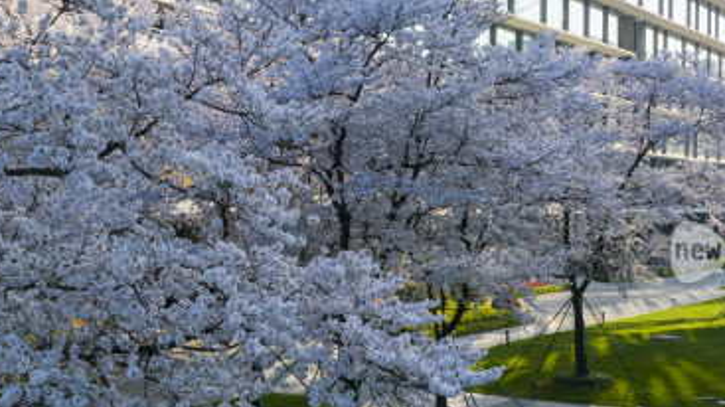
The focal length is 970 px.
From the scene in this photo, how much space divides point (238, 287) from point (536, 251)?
13920mm

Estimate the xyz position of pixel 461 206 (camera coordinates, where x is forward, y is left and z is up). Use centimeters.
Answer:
(1520, -153, -5)

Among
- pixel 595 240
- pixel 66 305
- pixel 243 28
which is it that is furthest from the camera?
pixel 595 240

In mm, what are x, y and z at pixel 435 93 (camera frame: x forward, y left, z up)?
(13796, -1016, 1532)

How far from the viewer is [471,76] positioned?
47.3 ft

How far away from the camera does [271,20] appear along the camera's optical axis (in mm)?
14214

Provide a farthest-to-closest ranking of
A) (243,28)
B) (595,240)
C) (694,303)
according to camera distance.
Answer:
(694,303) > (595,240) > (243,28)

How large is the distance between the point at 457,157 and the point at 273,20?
3.48m

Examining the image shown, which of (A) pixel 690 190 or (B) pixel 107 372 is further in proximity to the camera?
(A) pixel 690 190

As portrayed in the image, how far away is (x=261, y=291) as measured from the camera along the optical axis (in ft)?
27.5

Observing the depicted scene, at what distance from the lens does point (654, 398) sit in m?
23.4

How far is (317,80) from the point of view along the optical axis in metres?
12.6

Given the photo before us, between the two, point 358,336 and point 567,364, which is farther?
point 567,364

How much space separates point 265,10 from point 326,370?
7412 millimetres

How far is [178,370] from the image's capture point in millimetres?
8333

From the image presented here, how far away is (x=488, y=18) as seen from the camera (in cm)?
1686

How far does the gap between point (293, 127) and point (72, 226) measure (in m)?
2.27

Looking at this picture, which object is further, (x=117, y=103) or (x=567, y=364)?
(x=567, y=364)

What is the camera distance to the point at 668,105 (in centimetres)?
2676

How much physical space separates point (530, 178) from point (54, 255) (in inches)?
358

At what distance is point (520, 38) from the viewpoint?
193 ft

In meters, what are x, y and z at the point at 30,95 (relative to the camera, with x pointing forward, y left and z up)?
(7.53, 2.60, 0.84)

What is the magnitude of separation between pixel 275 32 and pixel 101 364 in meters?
5.64
